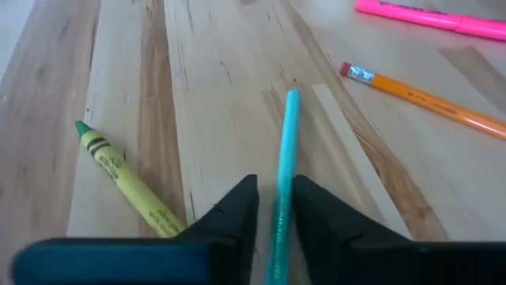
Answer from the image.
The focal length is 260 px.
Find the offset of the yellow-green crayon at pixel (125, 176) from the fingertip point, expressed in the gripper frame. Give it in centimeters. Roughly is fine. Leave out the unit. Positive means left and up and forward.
[+6, +1, +0]

